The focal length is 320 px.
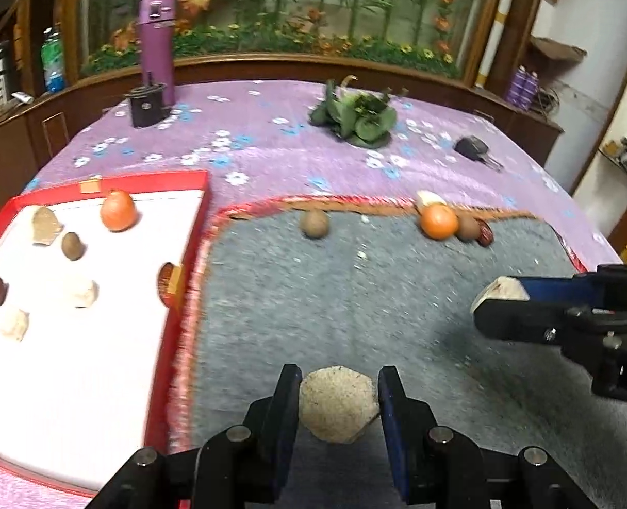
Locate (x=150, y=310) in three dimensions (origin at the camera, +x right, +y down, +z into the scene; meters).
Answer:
(-0.107, 0.033, 0.186)

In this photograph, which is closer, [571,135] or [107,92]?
[107,92]

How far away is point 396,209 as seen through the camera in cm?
28.8

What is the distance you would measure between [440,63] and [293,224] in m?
1.421

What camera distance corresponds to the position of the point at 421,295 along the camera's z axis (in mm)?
218

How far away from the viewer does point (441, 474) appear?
59 mm

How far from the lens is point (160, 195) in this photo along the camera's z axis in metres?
0.277

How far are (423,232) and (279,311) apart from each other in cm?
15.1

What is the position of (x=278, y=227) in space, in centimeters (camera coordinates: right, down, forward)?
(-2.7, -2.1, 24.6)

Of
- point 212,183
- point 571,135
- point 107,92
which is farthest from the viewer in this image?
point 571,135

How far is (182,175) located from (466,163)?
39.3cm

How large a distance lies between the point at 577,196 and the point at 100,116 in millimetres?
2125

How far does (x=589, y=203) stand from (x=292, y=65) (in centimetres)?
143.7

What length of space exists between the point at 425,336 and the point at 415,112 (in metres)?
0.521

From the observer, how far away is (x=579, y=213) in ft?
1.255

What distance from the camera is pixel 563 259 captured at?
0.279m

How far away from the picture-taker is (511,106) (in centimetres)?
118.3

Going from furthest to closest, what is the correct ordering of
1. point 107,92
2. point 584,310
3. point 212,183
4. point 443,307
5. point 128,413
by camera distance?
point 107,92 > point 212,183 > point 443,307 > point 128,413 > point 584,310

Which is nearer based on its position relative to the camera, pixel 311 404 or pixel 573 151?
pixel 311 404

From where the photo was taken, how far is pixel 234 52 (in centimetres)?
108.6

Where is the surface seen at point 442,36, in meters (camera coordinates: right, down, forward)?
(0.562, -1.045, 1.138)

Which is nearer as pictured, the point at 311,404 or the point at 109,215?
the point at 311,404

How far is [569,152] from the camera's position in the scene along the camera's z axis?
122.4 cm
